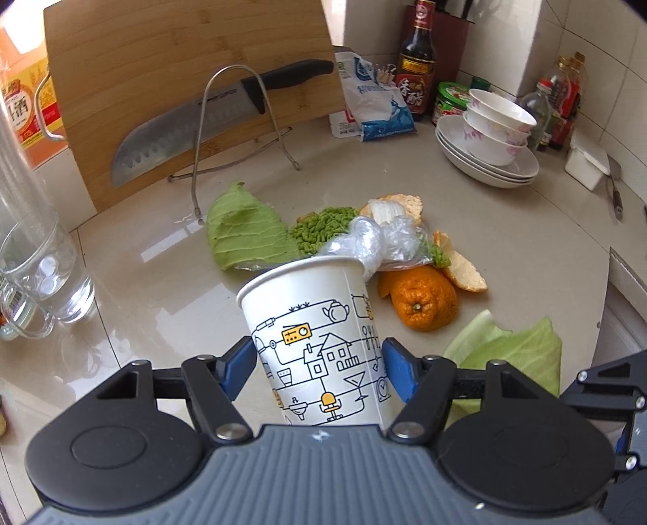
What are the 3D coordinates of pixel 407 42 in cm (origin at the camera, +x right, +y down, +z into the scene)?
(15.1, -39.9, 39.7)

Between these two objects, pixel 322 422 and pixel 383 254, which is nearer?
pixel 322 422

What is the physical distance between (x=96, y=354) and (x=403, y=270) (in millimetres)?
285

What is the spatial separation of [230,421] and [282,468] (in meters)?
0.021

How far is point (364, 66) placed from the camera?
0.392 m

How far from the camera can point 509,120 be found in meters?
0.306

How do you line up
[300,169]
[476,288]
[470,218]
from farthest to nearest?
1. [300,169]
2. [470,218]
3. [476,288]

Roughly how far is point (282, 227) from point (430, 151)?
32.7cm

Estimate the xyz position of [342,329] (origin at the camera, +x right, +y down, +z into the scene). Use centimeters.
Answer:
(0.9, 2.3, 11.9)

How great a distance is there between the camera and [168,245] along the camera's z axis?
291 millimetres

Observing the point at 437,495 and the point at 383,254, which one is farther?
the point at 383,254

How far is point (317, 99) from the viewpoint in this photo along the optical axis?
35.7 centimetres

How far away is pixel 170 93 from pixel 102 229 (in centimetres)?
18.7

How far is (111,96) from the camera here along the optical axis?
20.2 cm

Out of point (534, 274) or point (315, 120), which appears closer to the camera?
point (534, 274)

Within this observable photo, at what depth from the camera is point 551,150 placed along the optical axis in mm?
530

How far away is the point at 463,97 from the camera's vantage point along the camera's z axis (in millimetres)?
436

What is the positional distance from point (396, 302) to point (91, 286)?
0.986 feet

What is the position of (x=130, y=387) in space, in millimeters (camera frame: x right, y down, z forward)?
(-63, 39, 80)

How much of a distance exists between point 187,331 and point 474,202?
0.373 m

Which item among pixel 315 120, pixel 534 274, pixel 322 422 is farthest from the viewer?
pixel 315 120

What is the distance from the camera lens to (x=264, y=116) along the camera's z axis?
1.042 feet

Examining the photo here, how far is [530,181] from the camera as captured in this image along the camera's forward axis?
34.9 centimetres
